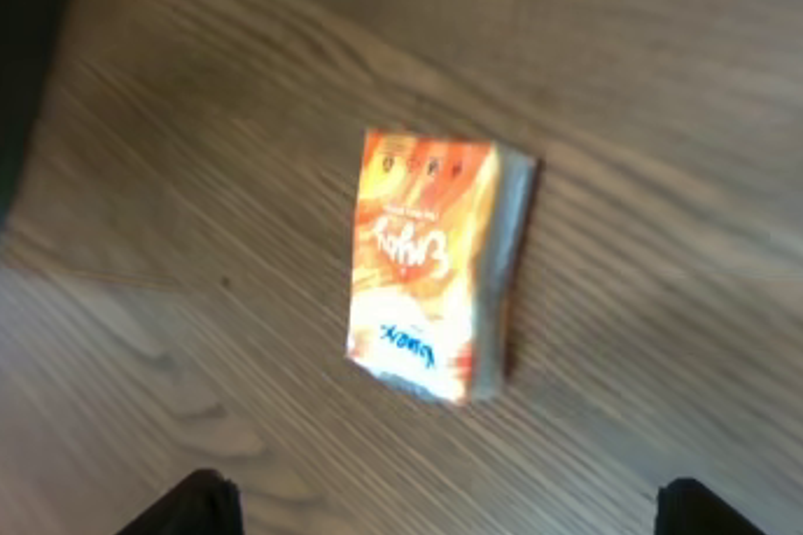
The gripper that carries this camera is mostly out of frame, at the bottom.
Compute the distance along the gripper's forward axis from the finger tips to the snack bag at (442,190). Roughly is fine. 0.13 m from the fingertips.
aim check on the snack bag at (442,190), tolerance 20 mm Yep
